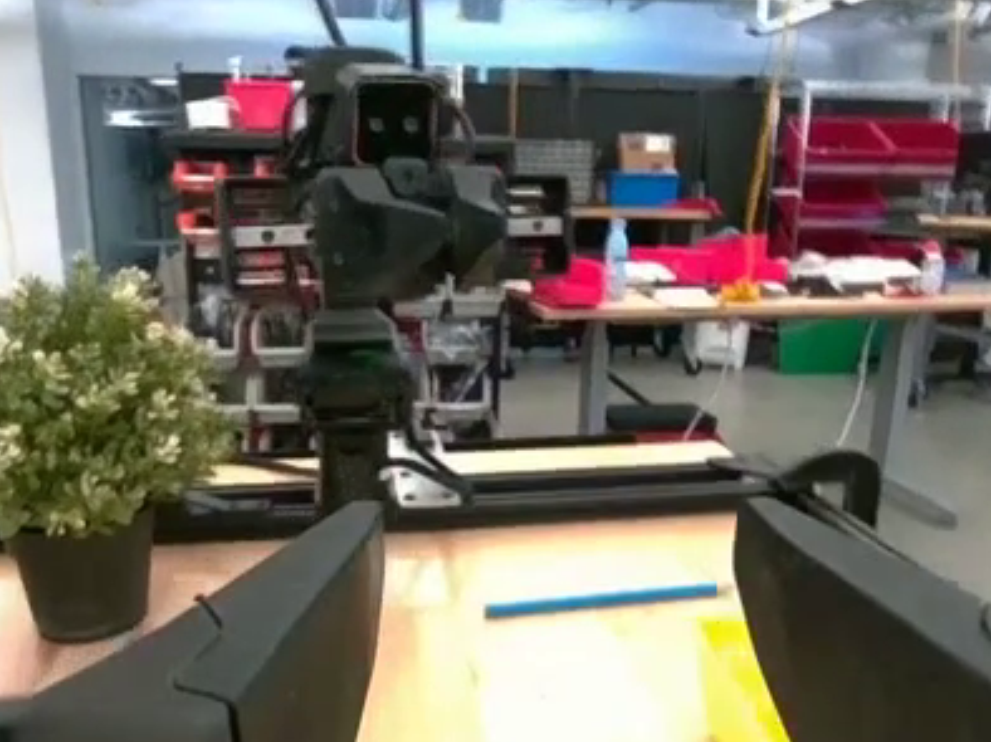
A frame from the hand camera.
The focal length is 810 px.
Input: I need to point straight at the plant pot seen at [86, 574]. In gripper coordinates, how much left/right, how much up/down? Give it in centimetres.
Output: left 23.6 centimetres and down 20.5 centimetres
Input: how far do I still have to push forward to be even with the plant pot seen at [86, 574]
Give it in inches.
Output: about 11.8 inches
